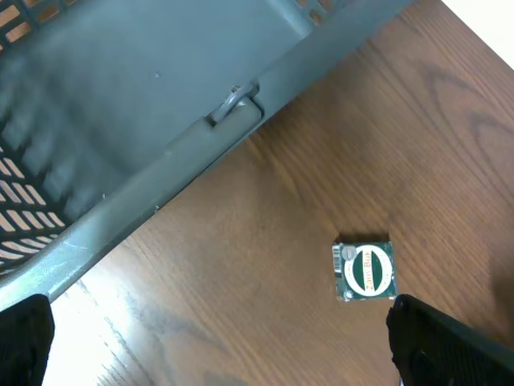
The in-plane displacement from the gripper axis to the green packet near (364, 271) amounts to 163 mm to the right and 175 mm down.
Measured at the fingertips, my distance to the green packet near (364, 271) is 336 mm.
